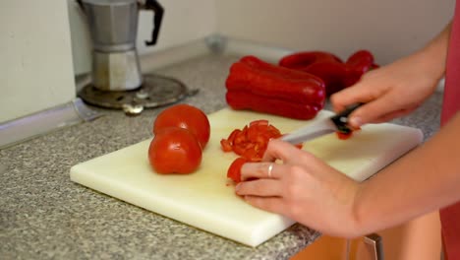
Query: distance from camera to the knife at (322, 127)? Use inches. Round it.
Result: It's roughly 53in from the lens.
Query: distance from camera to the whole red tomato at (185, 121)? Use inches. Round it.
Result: It's roughly 54in from the lens.
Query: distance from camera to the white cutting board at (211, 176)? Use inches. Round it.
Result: It's roughly 51in from the lens.
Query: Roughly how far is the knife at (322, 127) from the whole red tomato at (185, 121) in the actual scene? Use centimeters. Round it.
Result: Just about 18cm.
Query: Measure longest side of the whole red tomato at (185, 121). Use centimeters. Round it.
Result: It measures roughly 7cm.
